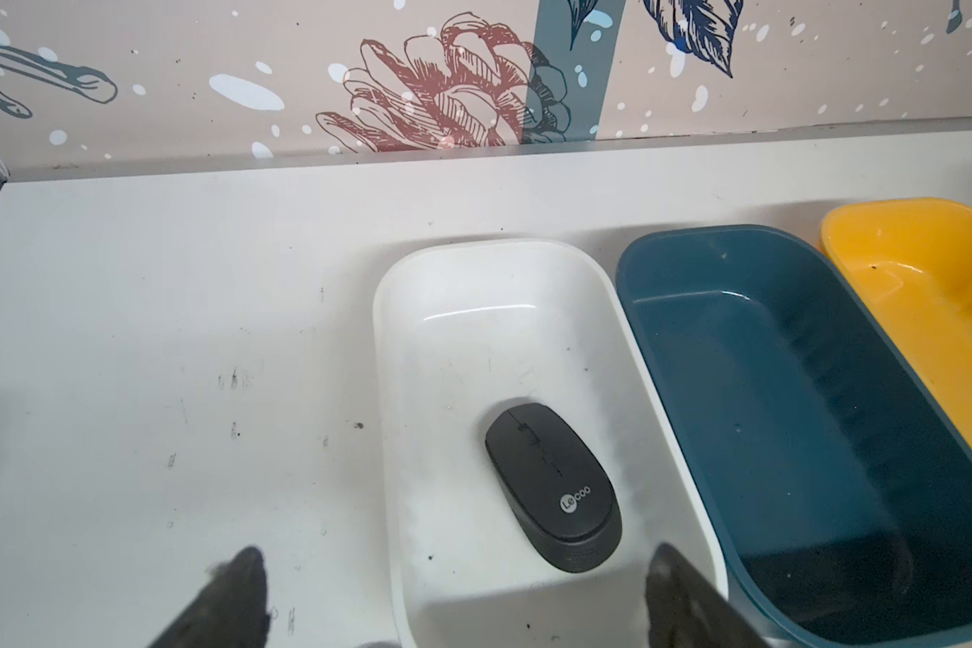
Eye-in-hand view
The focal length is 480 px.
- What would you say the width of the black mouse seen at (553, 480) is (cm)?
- Approximately 5.8 cm.
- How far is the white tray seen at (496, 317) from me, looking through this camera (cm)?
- The depth is 37.9 cm.
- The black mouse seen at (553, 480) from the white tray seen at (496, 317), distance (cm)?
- Best guess: 13.1 cm.
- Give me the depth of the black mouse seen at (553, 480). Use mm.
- Close to 283 mm.
